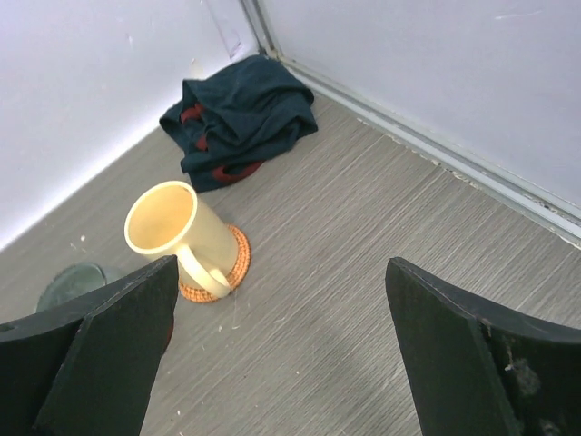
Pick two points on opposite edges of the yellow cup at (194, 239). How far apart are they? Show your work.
Actual size ≈ 12.0 cm
Edges: (136, 201), (233, 265)
Size in the image = √((233 - 136)² + (265 - 201)²) = 116 px
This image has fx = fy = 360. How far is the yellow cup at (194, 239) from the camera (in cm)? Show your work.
Distance = focal length · actual size / size in the image = 360 · 12.0 / 116 = 37.2 cm
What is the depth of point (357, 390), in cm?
30.4
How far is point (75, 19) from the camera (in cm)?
48.0
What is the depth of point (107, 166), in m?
0.586
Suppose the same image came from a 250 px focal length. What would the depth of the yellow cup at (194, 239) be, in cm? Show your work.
Distance = focal length · actual size / size in the image = 250 · 12.0 / 116 = 25.9 cm
